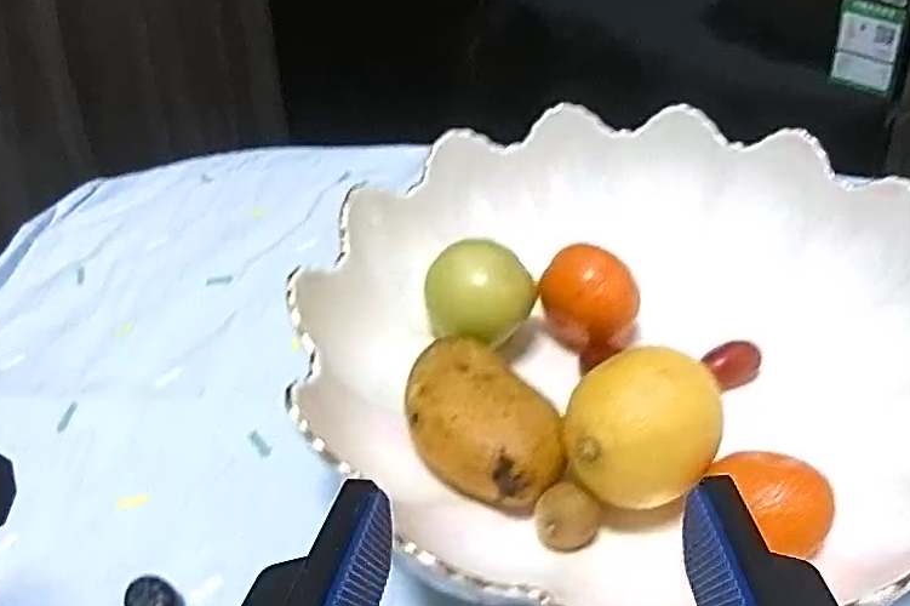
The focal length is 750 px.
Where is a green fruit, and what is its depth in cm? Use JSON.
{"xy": [480, 292], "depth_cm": 29.7}
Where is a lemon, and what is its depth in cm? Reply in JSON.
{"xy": [644, 426], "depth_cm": 22.9}
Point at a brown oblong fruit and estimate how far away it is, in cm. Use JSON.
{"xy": [484, 426], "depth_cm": 24.8}
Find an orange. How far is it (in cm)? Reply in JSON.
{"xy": [780, 498], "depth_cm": 22.0}
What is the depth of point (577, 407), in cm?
24.1
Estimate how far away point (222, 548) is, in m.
0.250
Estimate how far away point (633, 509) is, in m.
0.261
